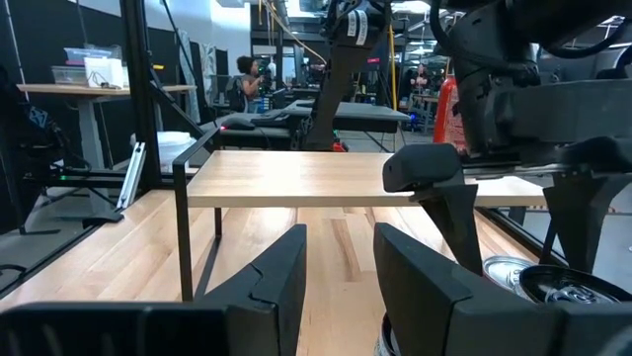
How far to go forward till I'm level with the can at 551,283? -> 4.6 centimeters.
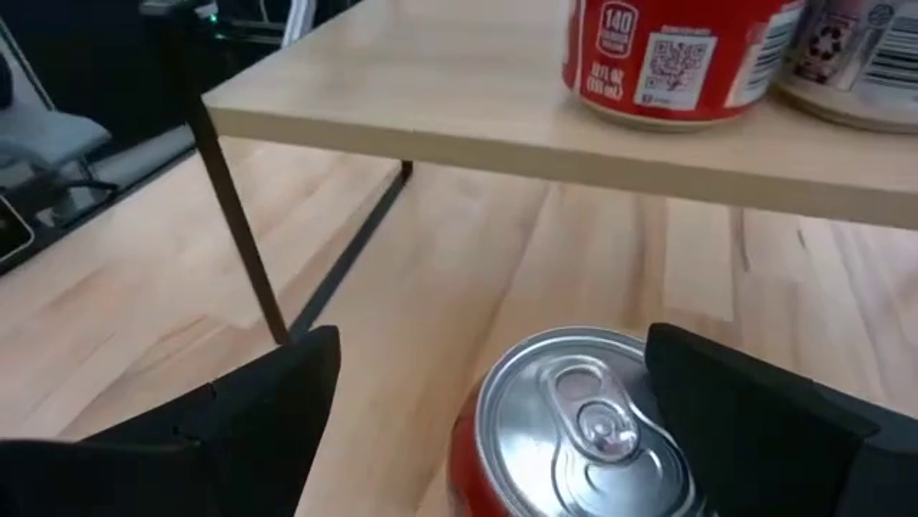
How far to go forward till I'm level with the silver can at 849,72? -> 5.2 centimeters.
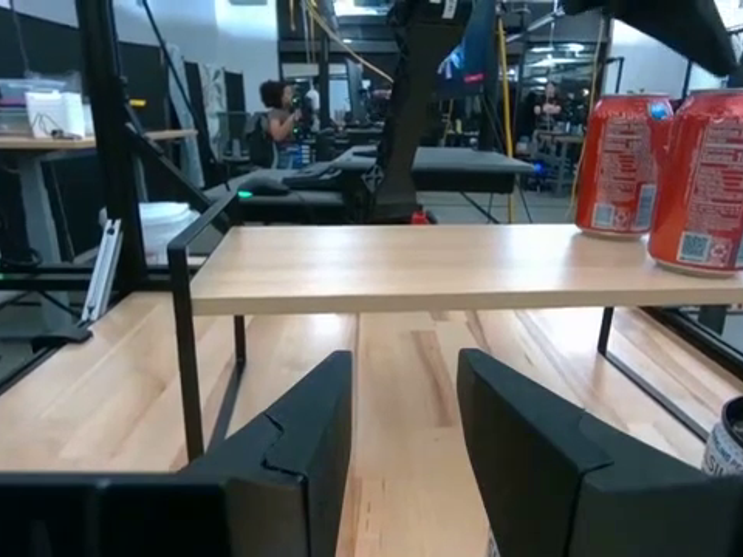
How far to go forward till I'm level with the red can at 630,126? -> 29.5 centimeters.
